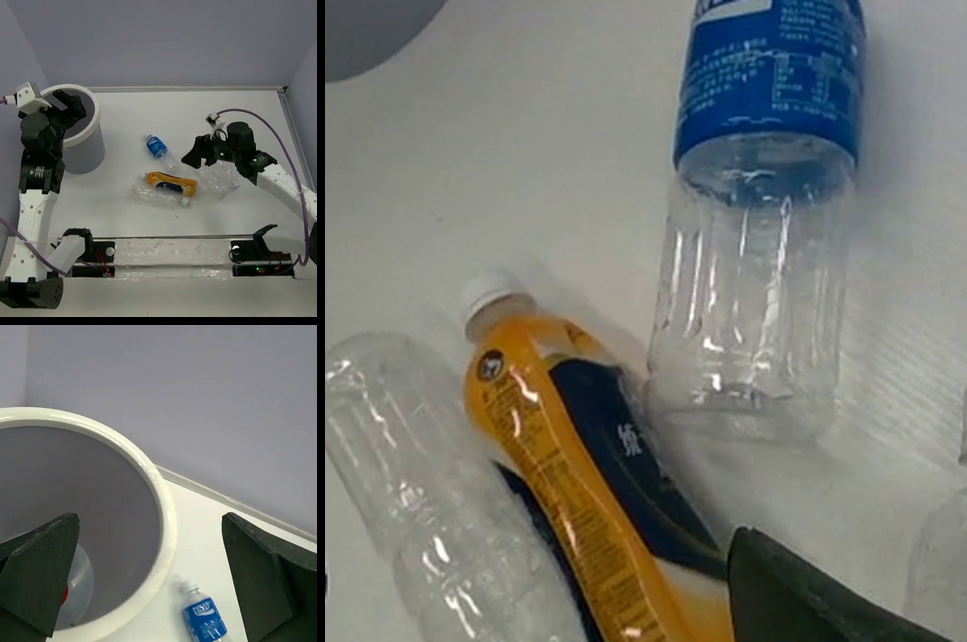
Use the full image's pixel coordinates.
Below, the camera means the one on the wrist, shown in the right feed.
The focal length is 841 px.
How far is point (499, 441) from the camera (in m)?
0.309
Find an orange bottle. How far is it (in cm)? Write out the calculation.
Position in the image: (614, 565)
Opposite edges: (569, 565), (689, 506)
Apparent size = √((689 − 569)² + (565 − 506)²) = 134 px
Actual size ≈ 4.6 cm
Distance = focal length × actual size ÷ apparent size = 841 × 4.6 ÷ 134 = 28.9 cm
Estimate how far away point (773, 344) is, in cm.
28.5
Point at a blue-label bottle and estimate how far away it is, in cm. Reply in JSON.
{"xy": [762, 183], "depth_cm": 28.8}
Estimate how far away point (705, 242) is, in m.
0.293
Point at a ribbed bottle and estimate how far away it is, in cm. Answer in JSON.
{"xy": [445, 532], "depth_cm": 32.5}
